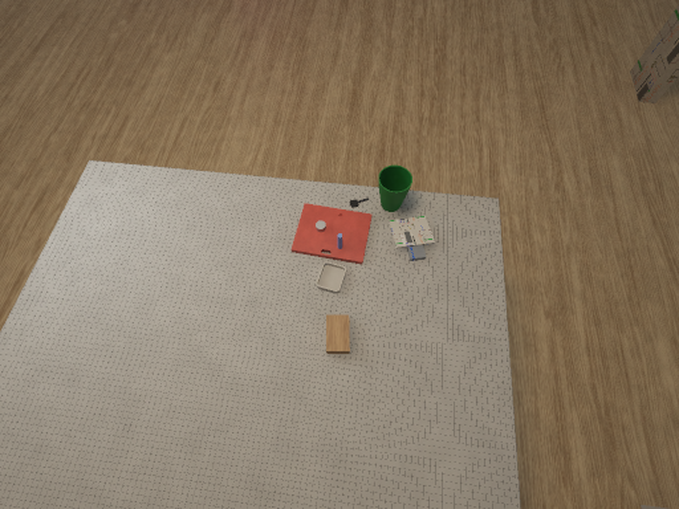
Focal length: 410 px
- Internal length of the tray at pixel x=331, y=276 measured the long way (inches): 2.5
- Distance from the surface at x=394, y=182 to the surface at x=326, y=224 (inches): 8.4
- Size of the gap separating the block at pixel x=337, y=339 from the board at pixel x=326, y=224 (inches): 5.8
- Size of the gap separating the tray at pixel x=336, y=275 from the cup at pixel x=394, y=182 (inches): 8.1
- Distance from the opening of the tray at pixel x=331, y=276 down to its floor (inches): 0.5
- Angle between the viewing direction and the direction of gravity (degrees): 27
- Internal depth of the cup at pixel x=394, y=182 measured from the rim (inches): 4.3
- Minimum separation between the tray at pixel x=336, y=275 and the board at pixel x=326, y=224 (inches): 0.7
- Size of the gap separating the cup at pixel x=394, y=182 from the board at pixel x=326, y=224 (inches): 1.5
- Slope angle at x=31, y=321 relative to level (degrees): 0
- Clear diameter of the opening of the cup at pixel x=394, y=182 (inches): 3.1
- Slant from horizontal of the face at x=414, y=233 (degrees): 10
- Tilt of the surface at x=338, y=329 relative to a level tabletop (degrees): 0
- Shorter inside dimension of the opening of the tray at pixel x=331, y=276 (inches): 2.1
